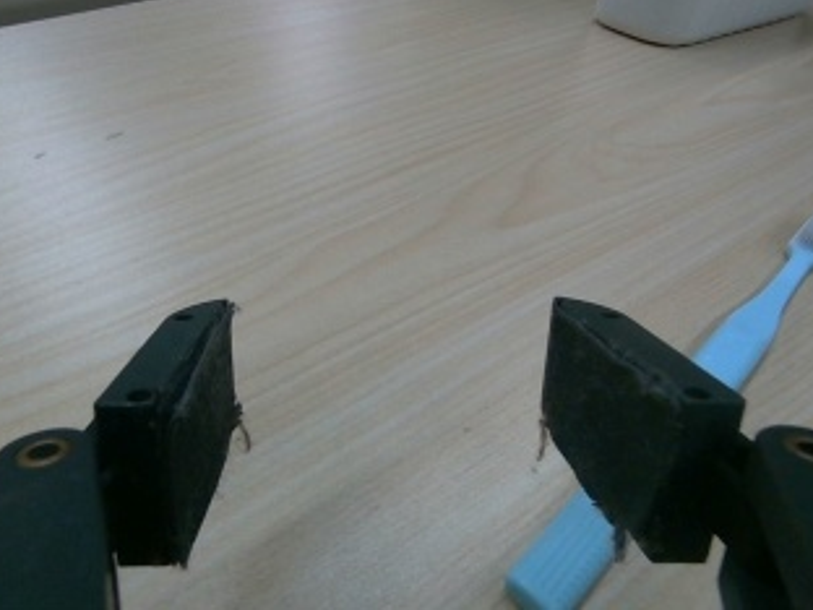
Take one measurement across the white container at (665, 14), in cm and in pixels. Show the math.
Actual span ≈ 12.9 cm
Opposite edges: (598, 14), (796, 14)
Span in the image = 796 - 598 = 198 px
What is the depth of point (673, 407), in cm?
6.8
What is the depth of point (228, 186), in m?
0.226
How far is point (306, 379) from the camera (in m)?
0.154
